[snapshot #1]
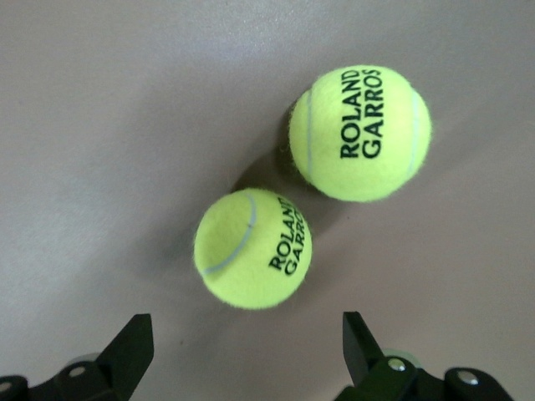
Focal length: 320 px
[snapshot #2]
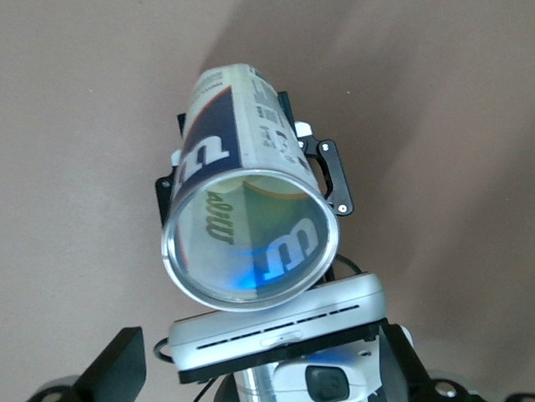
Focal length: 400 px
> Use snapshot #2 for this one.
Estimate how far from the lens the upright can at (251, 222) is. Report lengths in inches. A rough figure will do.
About 9 in.
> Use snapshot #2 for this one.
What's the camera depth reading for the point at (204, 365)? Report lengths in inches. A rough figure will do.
About 8 in.
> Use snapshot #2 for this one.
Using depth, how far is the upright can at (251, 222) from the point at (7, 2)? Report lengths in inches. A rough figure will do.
About 10 in.
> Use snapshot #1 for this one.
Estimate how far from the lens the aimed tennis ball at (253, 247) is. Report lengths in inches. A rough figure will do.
About 6 in.
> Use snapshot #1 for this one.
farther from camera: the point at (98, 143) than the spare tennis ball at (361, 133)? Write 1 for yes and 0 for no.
1
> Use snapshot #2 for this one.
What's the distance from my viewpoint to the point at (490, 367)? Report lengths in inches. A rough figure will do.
About 23 in.
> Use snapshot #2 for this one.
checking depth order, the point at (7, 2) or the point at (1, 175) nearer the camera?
The point at (7, 2).
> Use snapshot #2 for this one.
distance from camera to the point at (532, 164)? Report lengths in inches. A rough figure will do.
About 16 in.
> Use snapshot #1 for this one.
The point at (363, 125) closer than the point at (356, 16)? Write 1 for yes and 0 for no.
1
